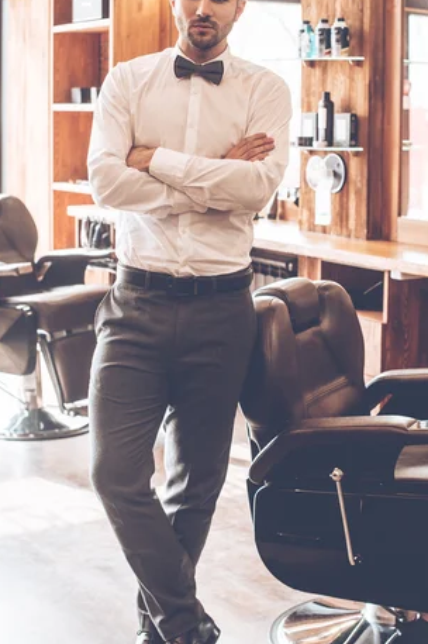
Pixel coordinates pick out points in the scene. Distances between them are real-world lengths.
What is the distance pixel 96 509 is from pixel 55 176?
3510 mm

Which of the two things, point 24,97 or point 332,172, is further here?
point 24,97

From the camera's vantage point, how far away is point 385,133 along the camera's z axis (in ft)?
16.7

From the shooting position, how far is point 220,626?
3216 millimetres

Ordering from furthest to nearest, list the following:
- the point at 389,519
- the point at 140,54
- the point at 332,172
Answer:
the point at 140,54 > the point at 332,172 > the point at 389,519

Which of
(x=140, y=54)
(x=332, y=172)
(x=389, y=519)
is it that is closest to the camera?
(x=389, y=519)

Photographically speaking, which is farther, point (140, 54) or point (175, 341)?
point (140, 54)

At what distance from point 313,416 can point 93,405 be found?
584 millimetres

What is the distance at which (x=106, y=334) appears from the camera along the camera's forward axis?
9.28ft

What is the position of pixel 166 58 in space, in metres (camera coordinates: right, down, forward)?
(-0.12, -0.65, 2.87)

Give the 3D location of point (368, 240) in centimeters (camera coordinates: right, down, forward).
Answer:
(68, -36, 510)

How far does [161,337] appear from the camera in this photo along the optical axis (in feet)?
9.00

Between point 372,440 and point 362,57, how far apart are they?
2.74 metres

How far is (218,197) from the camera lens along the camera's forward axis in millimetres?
2749

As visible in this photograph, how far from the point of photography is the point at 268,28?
5.95 metres

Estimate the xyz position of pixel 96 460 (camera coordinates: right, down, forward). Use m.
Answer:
(-0.28, 0.32, 2.76)

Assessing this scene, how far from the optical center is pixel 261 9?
5943 millimetres

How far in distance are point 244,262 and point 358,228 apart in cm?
237

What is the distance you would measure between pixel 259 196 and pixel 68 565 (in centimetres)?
148

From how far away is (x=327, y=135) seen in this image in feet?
17.0

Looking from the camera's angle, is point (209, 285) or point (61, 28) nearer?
point (209, 285)

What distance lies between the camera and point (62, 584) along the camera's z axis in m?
3.51

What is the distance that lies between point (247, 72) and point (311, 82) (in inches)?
98.2
